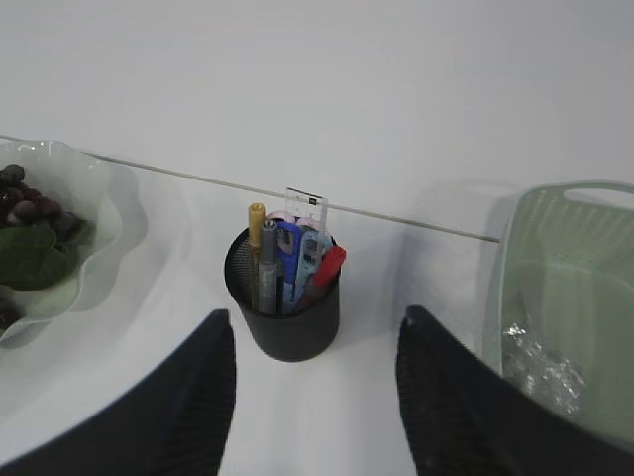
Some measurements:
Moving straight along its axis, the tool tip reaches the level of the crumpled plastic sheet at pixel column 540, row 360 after one hundred seventy-six millimetres.
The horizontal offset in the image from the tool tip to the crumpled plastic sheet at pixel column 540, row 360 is one hundred sixty-six millimetres to the right.
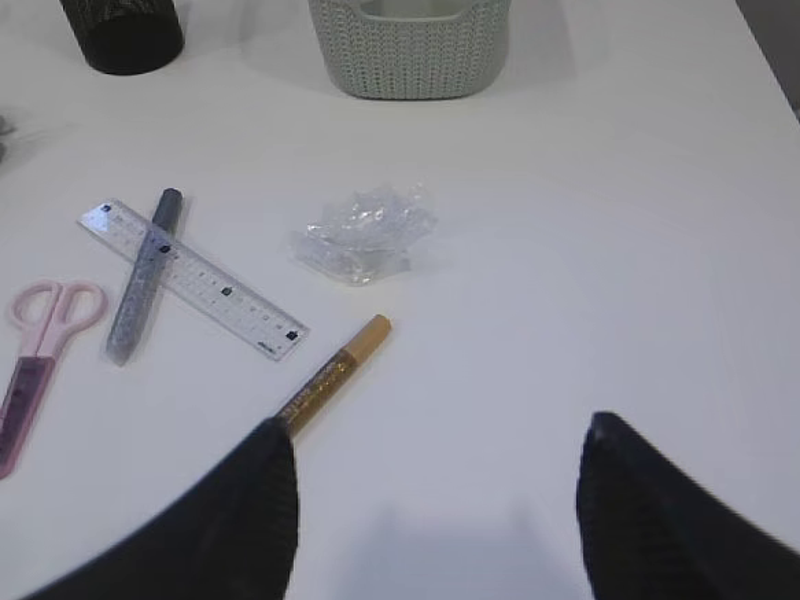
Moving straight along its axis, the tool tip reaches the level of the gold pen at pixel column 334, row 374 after two hundred twenty millimetres.
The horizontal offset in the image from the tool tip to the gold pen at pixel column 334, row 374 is fifty-two millimetres to the left.
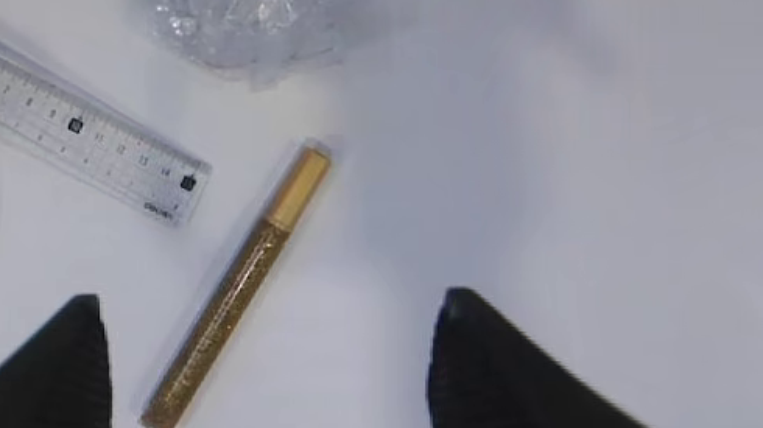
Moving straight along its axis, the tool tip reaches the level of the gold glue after one hundred forty-nine millimetres.
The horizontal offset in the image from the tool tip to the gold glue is ten millimetres to the left.
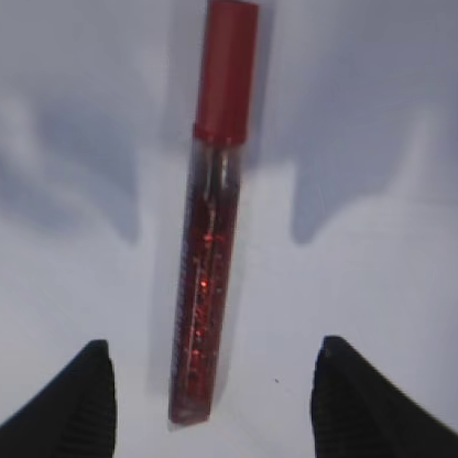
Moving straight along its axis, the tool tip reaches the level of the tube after thirty-five millimetres.
